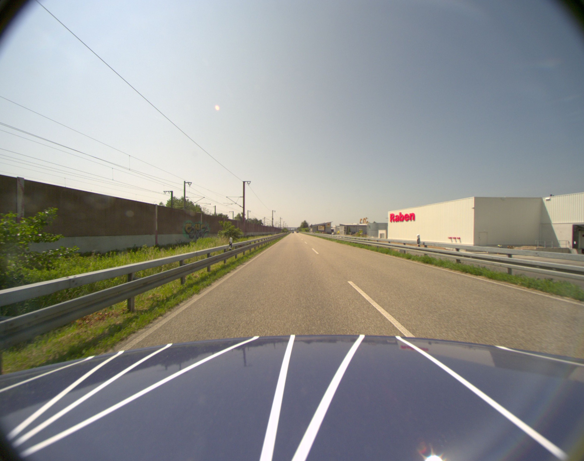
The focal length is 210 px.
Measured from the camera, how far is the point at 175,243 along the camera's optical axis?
17.7 meters

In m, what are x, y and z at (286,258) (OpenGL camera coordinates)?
(-0.41, -1.58, -12.67)

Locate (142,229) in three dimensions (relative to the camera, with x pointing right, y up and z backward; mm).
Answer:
(-10114, 208, -13795)

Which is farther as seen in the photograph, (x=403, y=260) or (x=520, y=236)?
(x=520, y=236)

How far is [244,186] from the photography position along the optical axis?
139 ft

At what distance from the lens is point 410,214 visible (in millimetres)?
47071

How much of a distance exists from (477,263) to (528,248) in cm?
3509

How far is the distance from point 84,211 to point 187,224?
31.6 ft

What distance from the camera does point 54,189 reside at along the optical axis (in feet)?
28.6

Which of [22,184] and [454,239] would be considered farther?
[454,239]

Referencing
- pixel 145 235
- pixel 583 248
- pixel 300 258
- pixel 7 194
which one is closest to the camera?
pixel 7 194

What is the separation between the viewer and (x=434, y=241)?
3976 centimetres

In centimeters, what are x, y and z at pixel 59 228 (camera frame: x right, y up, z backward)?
(-1017, 17, -892)

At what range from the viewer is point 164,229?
1610 centimetres

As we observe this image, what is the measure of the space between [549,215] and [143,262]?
50.9 metres

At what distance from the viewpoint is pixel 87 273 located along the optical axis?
6.49 metres

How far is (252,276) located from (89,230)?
920cm

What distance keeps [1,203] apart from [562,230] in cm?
5394

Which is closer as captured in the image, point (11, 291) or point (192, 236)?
point (11, 291)

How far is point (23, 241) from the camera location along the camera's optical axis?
179 inches

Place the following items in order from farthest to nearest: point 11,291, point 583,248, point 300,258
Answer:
point 583,248
point 300,258
point 11,291

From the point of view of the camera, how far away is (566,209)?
29.3 metres

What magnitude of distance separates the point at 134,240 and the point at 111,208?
2517 millimetres
